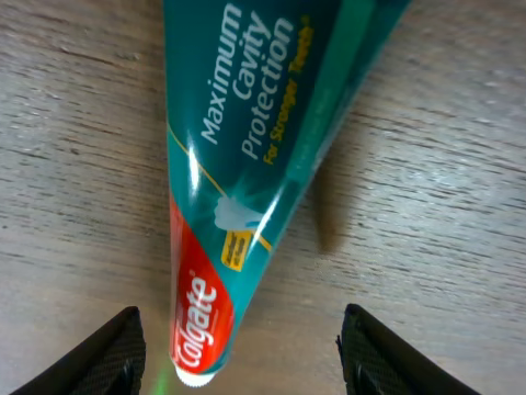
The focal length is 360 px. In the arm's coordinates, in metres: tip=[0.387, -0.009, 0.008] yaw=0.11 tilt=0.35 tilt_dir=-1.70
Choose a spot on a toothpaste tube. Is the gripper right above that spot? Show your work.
Toothpaste tube: pixel (270, 58)
Where the gripper would land: (242, 324)
Gap right in the image ≈ 0.003 m
Gap up in the image ≈ 0.071 m
Image right, in the arm's axes = (cos(yaw), sin(yaw)) = (cos(0.11), sin(0.11)) = (0.994, 0.110)
Image up, in the arm's axes = (-sin(yaw), cos(yaw)) = (-0.110, 0.994)
Move = gap right × image right + gap up × image up = 0.003 × (0.994, 0.110) + 0.071 × (-0.110, 0.994) = (-0.005, 0.071) m
Goal = tip + move = (0.387, -0.009) + (-0.005, 0.071) = (0.382, 0.062) m
Length of the move = √((-0.005)² + 0.071²) = 0.071 m
Lined up (within 0.02 m)? 0.071 ≥ 0.02, so no
